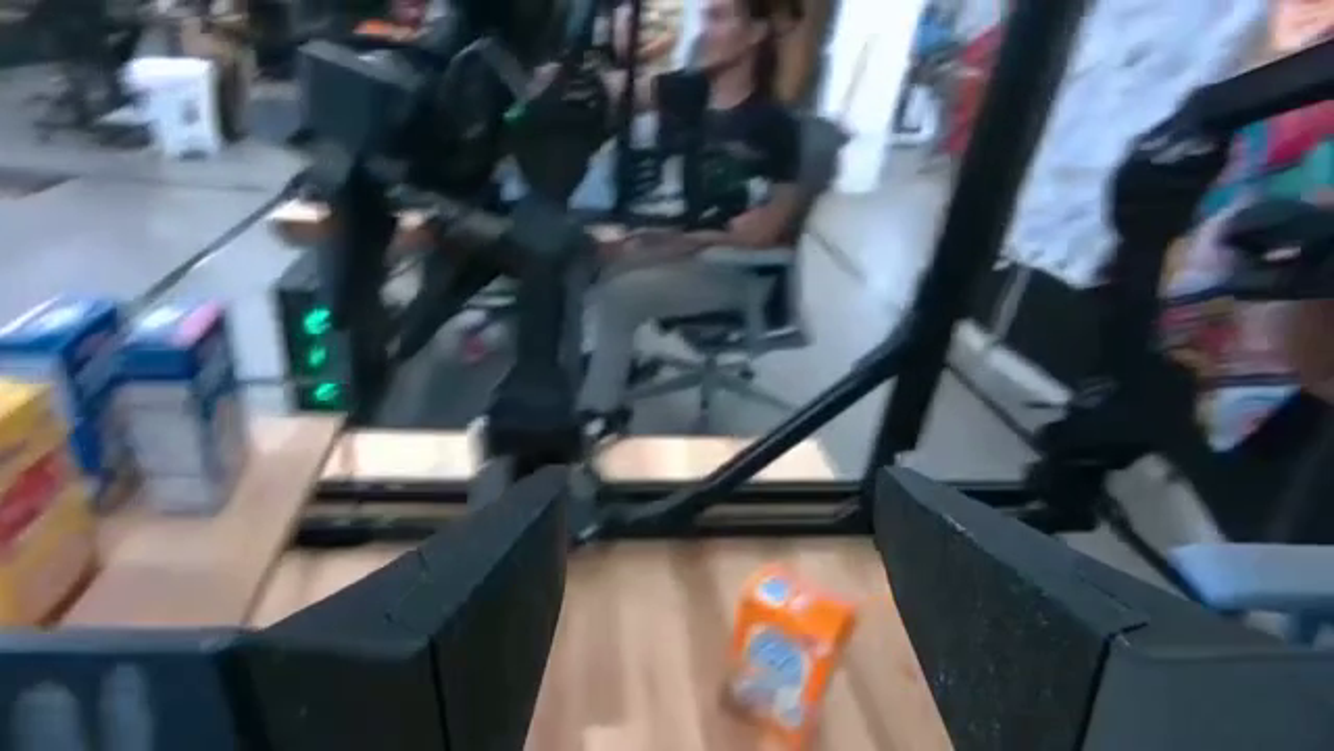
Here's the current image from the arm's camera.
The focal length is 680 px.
Q: Estimate the actual length of the blue cereal box at (178,366). Spell it out.
A: fourteen centimetres
Q: Along the viewing direction, how far away is the orange box at (795,622)? Spell it out.
A: forty-six centimetres
Q: Estimate how far the orange box at (795,622) lies from the blue cereal box at (178,366) in the physical scene. Spell it out.
A: forty-two centimetres
